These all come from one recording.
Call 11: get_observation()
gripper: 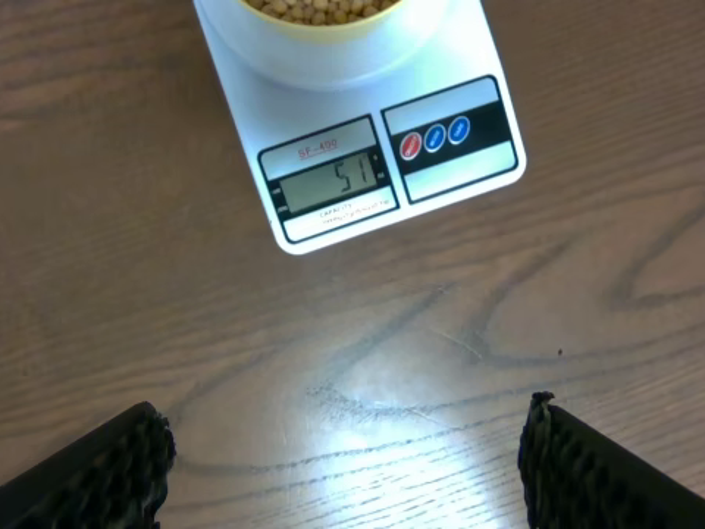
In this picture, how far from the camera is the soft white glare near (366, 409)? 29.2 cm
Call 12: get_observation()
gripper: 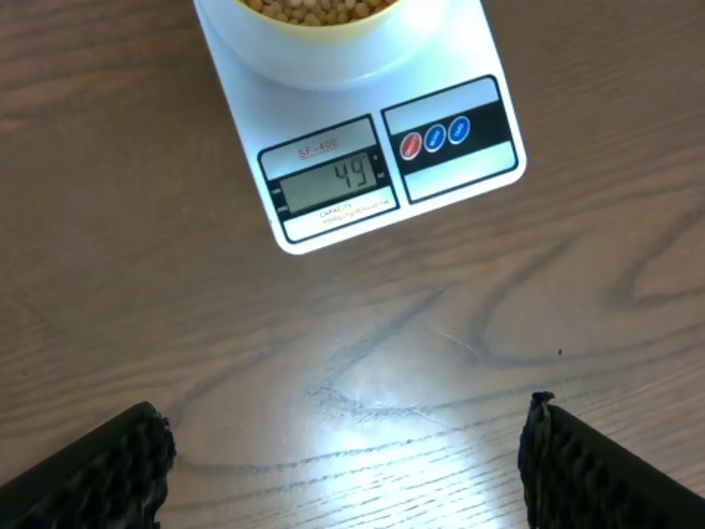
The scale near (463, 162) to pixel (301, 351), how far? 14.7 cm
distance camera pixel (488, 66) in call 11 26.5 cm
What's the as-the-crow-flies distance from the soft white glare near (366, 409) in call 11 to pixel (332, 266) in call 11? 9.0 cm
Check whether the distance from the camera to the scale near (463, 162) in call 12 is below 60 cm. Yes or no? Yes
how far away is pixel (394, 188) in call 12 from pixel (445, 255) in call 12 5.3 cm
